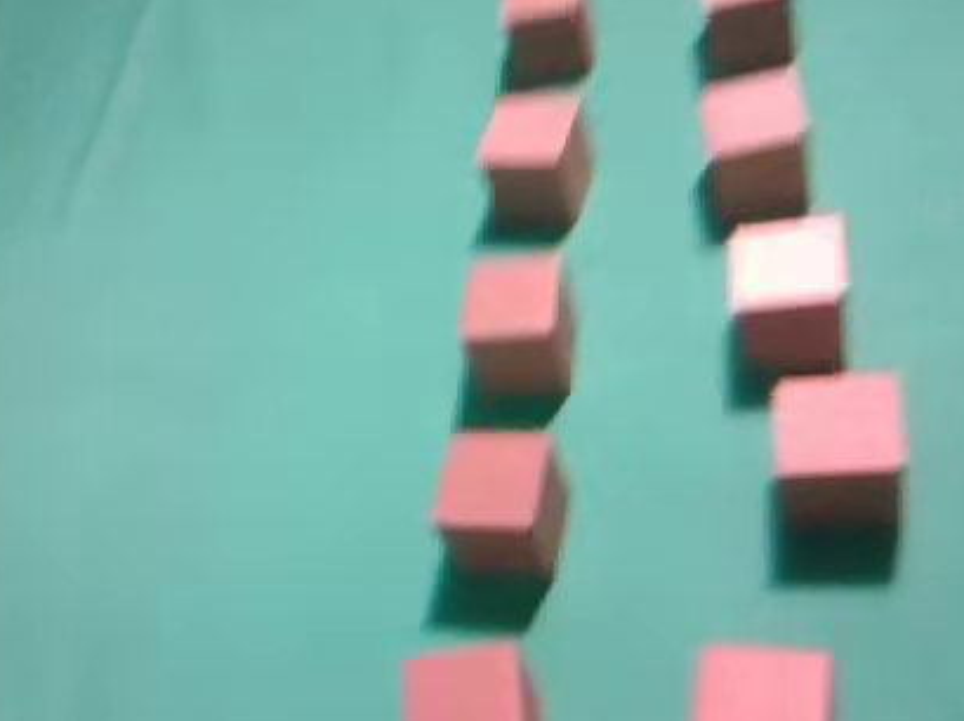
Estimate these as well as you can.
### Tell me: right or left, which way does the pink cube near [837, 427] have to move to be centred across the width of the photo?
Left.

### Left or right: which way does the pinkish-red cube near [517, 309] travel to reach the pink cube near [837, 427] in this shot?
Right.

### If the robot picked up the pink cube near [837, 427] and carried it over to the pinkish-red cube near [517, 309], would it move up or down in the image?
Up.

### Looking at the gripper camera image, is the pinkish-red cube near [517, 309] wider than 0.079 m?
No.

